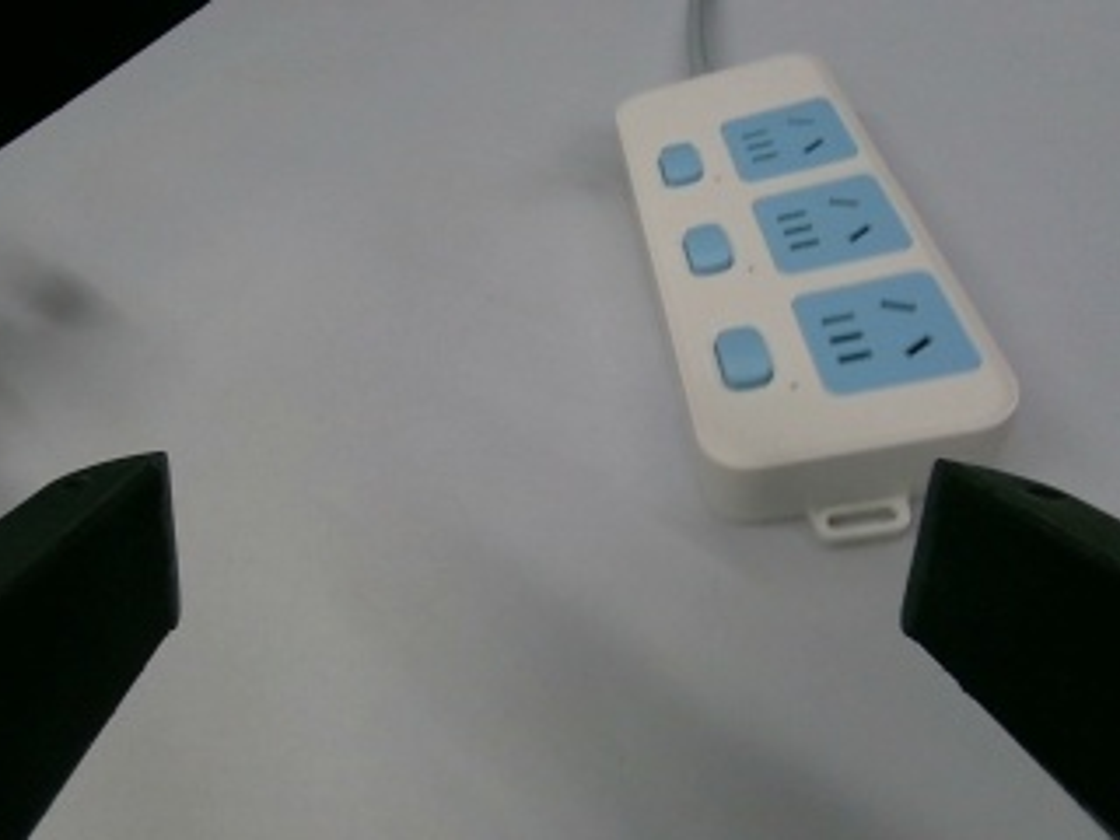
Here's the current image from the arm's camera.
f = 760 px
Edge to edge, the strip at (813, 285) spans 0.071 metres.
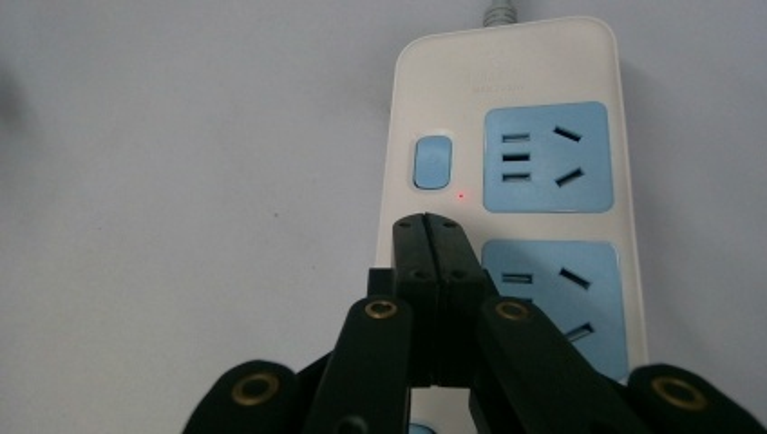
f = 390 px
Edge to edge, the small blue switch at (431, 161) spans 0.011 metres.
